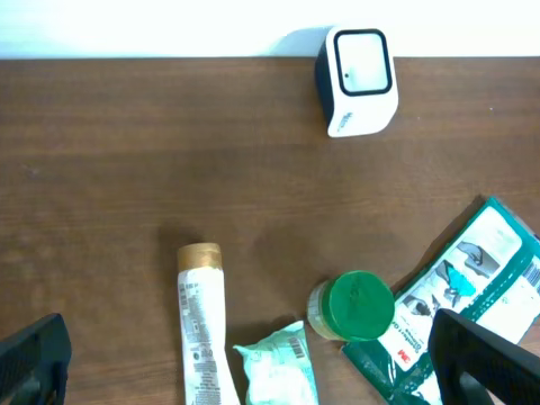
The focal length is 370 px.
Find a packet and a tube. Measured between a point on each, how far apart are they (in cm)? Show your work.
Packet: pixel (277, 359), depth ≈ 36.6 cm
Tube: pixel (201, 302), depth ≈ 36.8 cm
Difference in the image plane ≈ 9.5 cm
Depth difference = 36.8 - 36.6 = 0.2 cm
Straight-line distance = √(difference in the image plane² + depth difference²) = √(9.5² + 0.2²) = 9.5 cm
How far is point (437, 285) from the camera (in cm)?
43.5
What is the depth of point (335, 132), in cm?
49.9
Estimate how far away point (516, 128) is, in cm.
56.1
